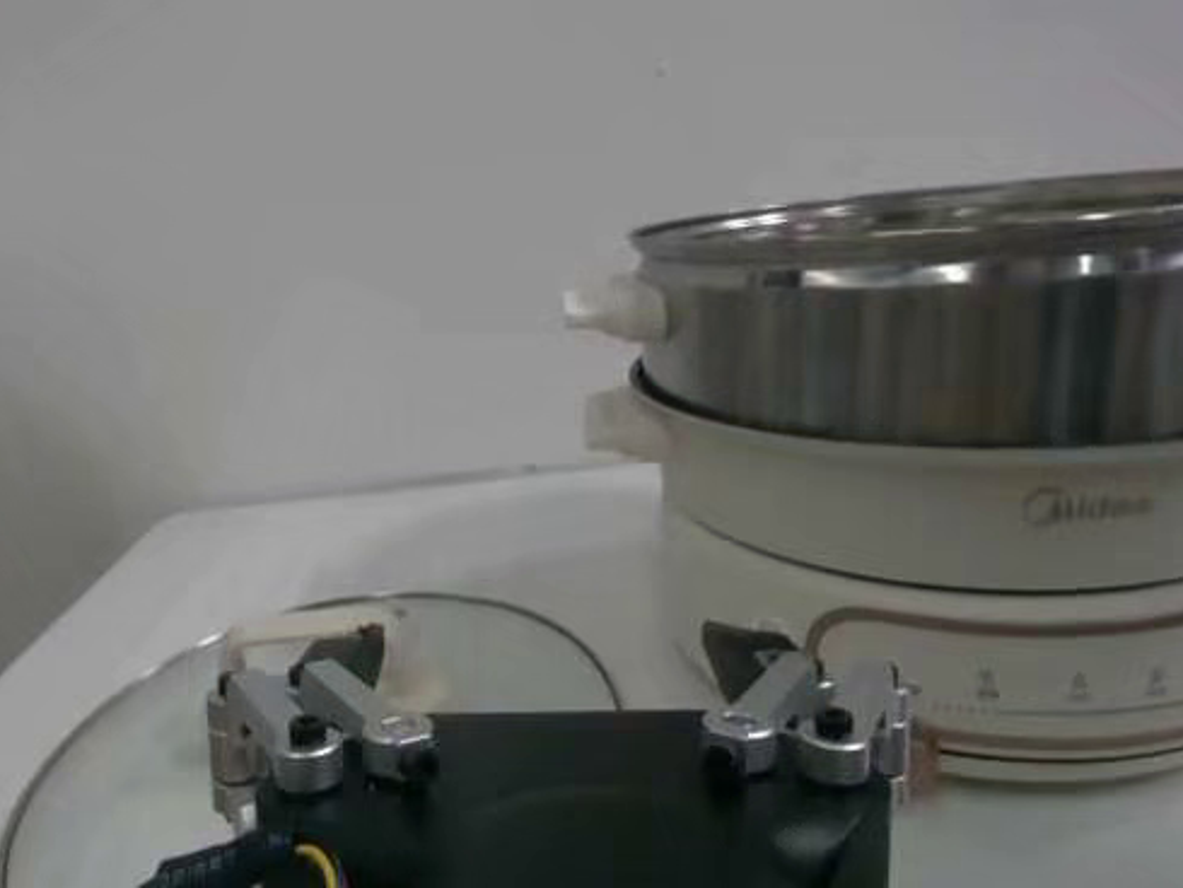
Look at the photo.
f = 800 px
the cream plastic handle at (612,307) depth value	36cm
